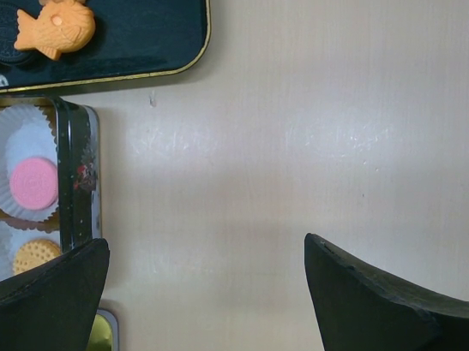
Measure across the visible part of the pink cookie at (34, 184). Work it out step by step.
Physical size ≈ 4.4 cm
Opposite edges: (34, 157), (34, 210)
Apparent size = 210 − 157 = 53 px
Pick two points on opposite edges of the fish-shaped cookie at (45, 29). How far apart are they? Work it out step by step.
Physical size ≈ 5.7 cm
Opposite edges: (19, 29), (94, 29)
Apparent size = 94 − 19 = 75 px
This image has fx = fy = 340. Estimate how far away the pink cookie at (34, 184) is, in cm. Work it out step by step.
Depth = focal length × physical size ÷ apparent size = 340 × 4.4 ÷ 53 = 28.2 cm
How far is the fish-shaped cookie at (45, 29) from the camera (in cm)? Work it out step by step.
Depth = focal length × physical size ÷ apparent size = 340 × 5.7 ÷ 75 = 25.8 cm
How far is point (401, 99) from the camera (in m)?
0.247
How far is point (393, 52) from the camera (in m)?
0.245
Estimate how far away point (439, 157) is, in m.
0.247
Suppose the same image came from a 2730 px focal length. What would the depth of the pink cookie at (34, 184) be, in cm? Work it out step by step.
Depth = focal length × physical size ÷ apparent size = 2730 × 4.4 ÷ 53 = 226.6 cm
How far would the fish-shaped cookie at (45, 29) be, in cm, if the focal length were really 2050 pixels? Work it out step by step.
Depth = focal length × physical size ÷ apparent size = 2050 × 5.7 ÷ 75 = 155.8 cm
